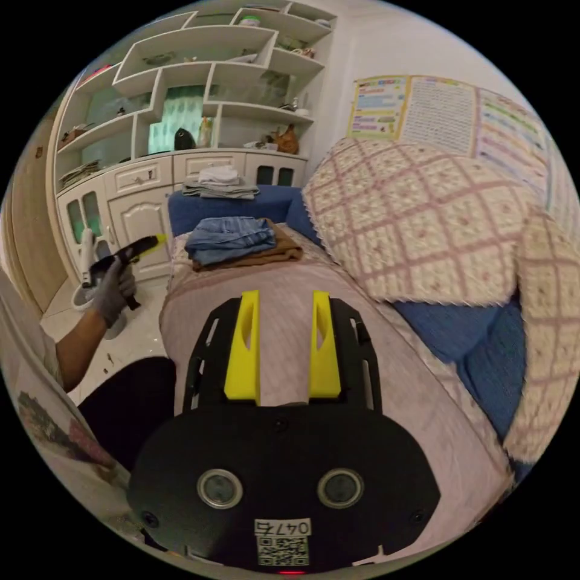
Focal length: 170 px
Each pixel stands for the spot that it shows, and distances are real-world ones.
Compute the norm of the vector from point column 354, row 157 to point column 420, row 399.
1054 millimetres.
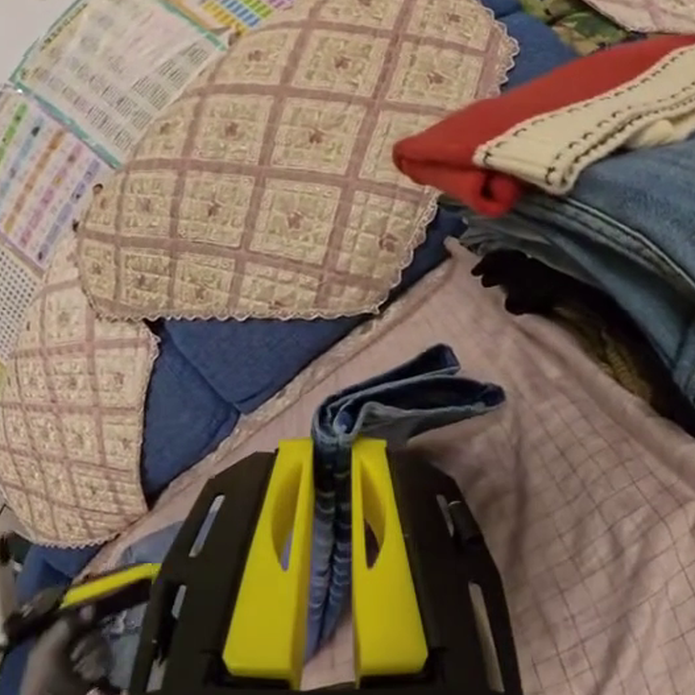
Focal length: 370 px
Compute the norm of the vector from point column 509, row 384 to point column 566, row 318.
106 millimetres.
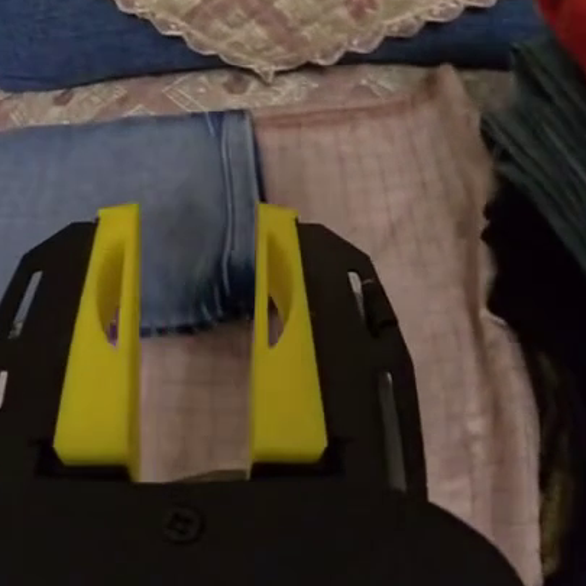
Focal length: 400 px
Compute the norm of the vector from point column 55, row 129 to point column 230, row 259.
317 millimetres.
